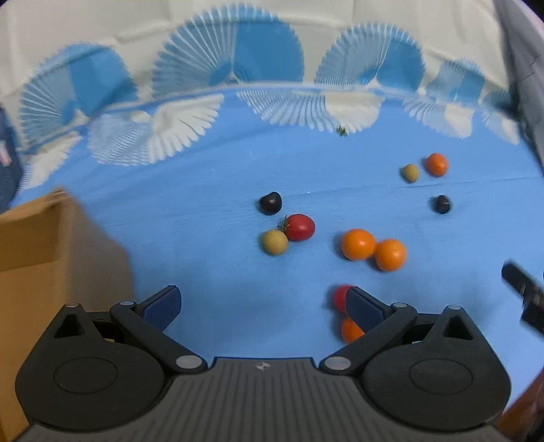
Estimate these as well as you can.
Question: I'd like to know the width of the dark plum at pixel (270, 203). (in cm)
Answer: Best guess: 2.9 cm.

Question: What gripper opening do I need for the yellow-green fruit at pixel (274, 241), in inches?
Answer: Approximately 1.1 in.

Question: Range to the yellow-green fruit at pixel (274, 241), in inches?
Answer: 10.4 in, roughly.

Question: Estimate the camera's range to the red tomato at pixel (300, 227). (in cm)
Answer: 26.9 cm from the camera.

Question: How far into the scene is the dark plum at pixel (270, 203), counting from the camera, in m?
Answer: Roughly 0.284 m from the viewpoint.

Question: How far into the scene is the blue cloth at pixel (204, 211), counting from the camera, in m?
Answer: The depth is 0.296 m.

